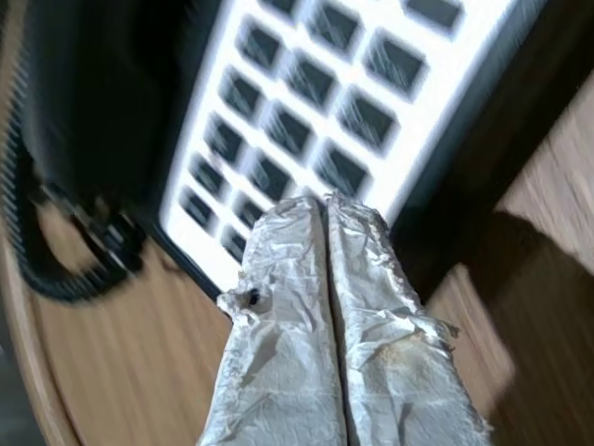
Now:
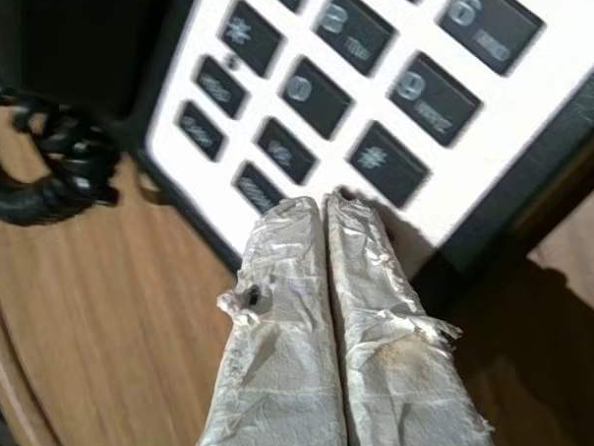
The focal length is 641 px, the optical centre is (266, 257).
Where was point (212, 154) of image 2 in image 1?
[206, 228]
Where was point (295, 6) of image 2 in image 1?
[255, 114]
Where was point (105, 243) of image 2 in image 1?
[140, 315]
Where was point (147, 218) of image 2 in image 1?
[171, 289]
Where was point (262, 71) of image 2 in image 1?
[238, 160]
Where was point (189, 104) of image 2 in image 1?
[186, 189]
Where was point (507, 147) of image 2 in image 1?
[398, 194]
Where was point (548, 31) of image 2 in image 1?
[409, 115]
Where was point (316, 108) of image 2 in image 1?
[276, 182]
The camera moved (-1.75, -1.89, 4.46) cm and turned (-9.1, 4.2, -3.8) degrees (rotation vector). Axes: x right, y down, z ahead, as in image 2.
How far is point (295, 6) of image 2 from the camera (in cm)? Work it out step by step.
In image 1: (255, 114)
Lens distortion: small
With the camera's turn undone = (255, 114) rotated by (9.1, -4.2, 3.8) degrees = (220, -1)
Shift in x = 220 - 295 = -75 px
Pixels from centre = 220 - 266 = -46 px
Depth = (focal length * move right - pixels from centre * move ahead) / shift = (641 * (-1.75) - (-46) * 4.46) / (-75) = (-1121.75 - (-205.16)) / (-75) = -916.59 / (-75) = 12.2 cm
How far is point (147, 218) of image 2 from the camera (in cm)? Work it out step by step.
In image 1: (171, 289)
Lens distortion: small
With the camera's turn undone = (171, 289) rotated by (9.1, -4.2, 3.8) degrees = (123, 179)
Shift in y = 179 - 218 = -39 px
Pixels from centre = 179 - 257 = -78 px
Depth = (focal length * move down - pixels from centre * move ahead) / shift = (641 * (-1.89) - (-78) * 4.46) / (-39) = (-1211.49 - (-347.88)) / (-39) = -863.61 / (-39) = 22.1 cm
